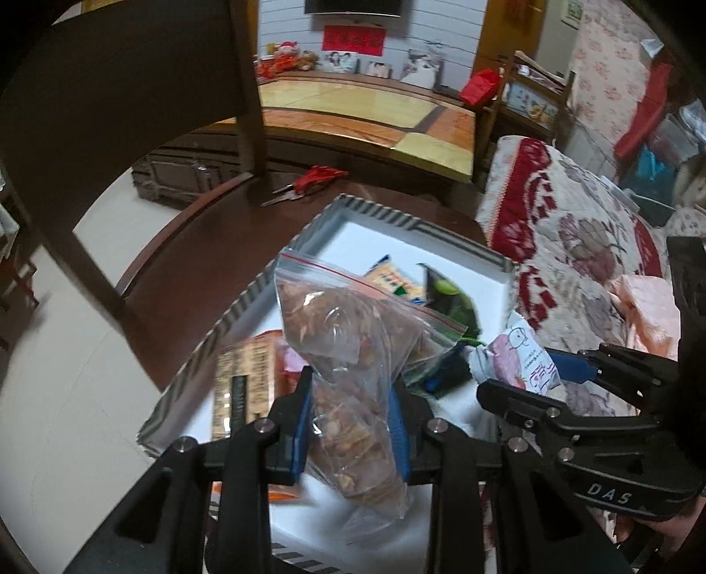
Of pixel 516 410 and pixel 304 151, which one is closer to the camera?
pixel 516 410

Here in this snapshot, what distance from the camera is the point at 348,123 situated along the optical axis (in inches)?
20.81

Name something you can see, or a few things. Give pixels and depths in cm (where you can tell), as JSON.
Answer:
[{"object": "dark wooden chair", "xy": [110, 111]}, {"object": "dark round wooden table", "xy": [199, 274], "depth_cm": 26.7}, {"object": "dark green packet", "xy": [446, 300], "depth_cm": 16.5}, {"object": "tan printed packet", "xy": [243, 380], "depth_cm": 17.1}, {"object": "yellow packet", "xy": [391, 281], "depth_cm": 24.0}]

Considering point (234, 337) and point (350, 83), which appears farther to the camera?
point (350, 83)

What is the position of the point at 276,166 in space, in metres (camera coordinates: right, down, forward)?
(-0.193, -0.360, 0.626)

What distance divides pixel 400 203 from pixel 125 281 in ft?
1.252

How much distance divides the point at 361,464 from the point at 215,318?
20.6 cm

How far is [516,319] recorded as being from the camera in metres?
0.149

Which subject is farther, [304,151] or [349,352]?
[304,151]

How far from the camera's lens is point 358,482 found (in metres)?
0.089

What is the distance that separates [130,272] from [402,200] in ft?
1.253

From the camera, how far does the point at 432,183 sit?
0.493m

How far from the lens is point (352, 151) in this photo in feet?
1.667

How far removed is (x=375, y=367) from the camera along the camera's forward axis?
102 millimetres

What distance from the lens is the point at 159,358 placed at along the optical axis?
0.207 m

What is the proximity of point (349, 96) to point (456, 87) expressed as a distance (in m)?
1.111

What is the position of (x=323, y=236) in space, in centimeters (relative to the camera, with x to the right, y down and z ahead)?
(-2.9, -7.6, 29.6)

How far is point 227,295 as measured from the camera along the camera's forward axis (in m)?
0.255
